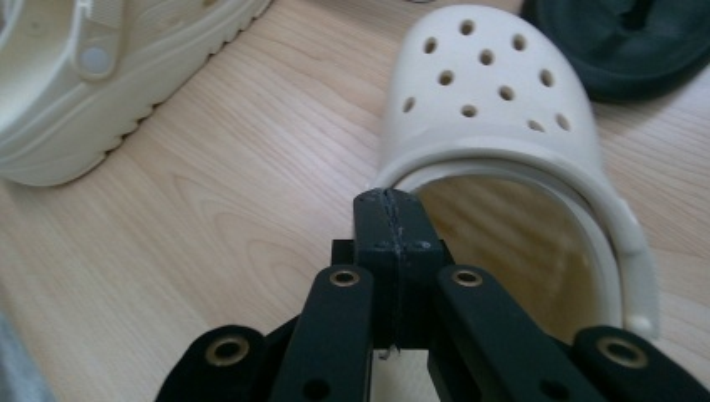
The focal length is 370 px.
Question: From the camera's point of view, is pixel 129,19 or pixel 653,71 farther away? Format: JSON
Answer: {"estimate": "pixel 129,19"}

Question: From where this photo was taken, how far away is pixel 253,248? (Unit: centimeters) Round it. Format: JSON
Answer: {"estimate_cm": 21}

Question: So how much further back is pixel 372,156 than pixel 456,245, then? (Unit: centimeters) Round it. Format: JSON
Answer: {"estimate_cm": 3}

Question: How far away does pixel 218,151 sit from the point where this was shot? (Unit: centimeters) Round it. Format: JSON
Answer: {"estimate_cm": 24}

Question: how far is pixel 653,71 from pixel 108,285 in real life
(Unit: centimeters) Round it. Format: JSON
Answer: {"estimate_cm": 33}

Question: Find the distance between pixel 372,156 and pixel 218,151. (Unit: centimeters) Round it. Format: JSON
Answer: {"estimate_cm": 10}

Question: Compute the norm of the vector from pixel 456,245 to pixel 129,19. (Unit: centimeters) Round it. Format: JSON
Answer: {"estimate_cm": 24}

Question: Estimate depth: pixel 108,285. (Unit: centimeters) Round it. Format: JSON
Answer: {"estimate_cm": 22}

